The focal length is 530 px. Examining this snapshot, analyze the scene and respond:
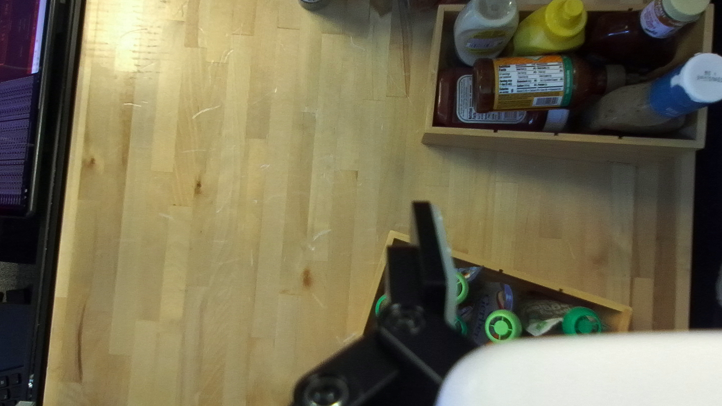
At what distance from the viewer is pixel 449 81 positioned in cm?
58.7

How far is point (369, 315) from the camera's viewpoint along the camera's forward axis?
24.25 inches

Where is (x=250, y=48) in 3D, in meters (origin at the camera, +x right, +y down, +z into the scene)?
(-0.137, -0.191, 0.660)

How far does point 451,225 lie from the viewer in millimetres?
635

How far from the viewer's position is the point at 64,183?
655 millimetres

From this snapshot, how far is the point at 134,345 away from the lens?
0.635 metres

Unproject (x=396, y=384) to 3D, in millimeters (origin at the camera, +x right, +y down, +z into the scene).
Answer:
(8, 38, 110)

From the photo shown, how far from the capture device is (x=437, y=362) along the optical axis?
0.101 metres

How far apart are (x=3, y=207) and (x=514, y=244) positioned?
628 mm

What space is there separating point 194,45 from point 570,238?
0.519 metres

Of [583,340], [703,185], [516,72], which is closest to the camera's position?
[583,340]

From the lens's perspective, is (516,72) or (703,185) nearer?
(516,72)

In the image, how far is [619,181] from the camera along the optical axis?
2.075ft

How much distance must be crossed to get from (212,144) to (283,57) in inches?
5.46

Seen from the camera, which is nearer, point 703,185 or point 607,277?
point 607,277

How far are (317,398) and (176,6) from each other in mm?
670

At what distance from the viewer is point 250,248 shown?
64.1 centimetres

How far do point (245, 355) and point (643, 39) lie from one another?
0.546 metres

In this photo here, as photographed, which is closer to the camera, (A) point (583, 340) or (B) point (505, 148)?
(A) point (583, 340)

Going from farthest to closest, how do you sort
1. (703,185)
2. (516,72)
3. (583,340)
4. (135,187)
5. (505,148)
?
(703,185)
(135,187)
(505,148)
(516,72)
(583,340)

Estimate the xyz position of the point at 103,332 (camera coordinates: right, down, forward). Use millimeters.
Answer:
(-310, 156, 637)

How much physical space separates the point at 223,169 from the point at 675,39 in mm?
508

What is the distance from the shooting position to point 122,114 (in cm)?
65.8
